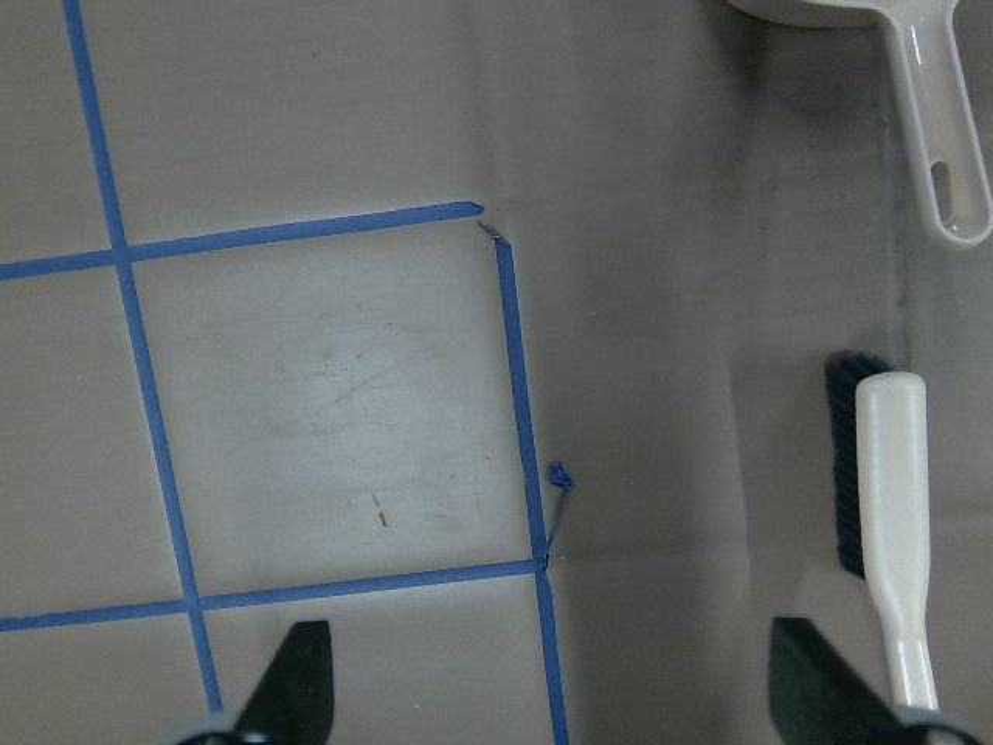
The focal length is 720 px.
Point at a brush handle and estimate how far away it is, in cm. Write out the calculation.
Location: (891, 399)
Edge pixels: (889, 373), (901, 703)
Span in pixels = sqrt((901 - 889)**2 + (703 - 373)**2) = 330 px
True span ~ 20.5 cm
Distance from the camera = focal length * true span / span in pixels = 720 * 20.5 / 330 = 44.7 cm
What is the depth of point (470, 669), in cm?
50.1
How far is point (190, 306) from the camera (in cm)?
46.2
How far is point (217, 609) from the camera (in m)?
0.496
